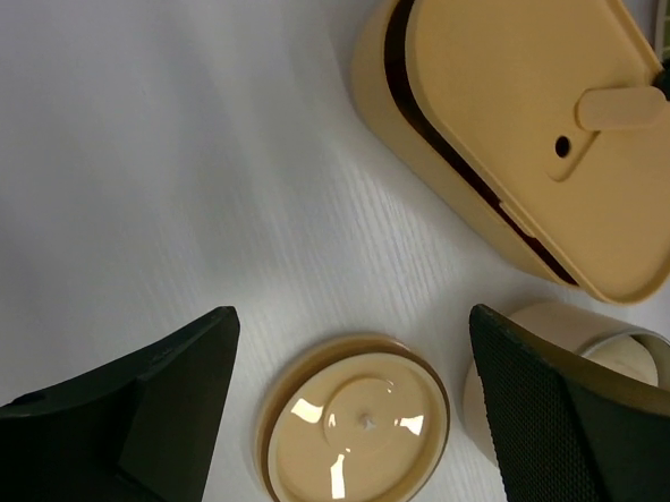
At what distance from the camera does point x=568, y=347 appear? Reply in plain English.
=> Point x=568, y=347 has a depth from the camera of 223 mm.
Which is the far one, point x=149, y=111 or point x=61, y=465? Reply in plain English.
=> Ranking point x=149, y=111 and point x=61, y=465 by depth, the farther comes out as point x=149, y=111.
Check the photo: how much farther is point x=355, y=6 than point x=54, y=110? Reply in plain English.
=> The difference in camera distance, point x=355, y=6 minus point x=54, y=110, is 30 mm.
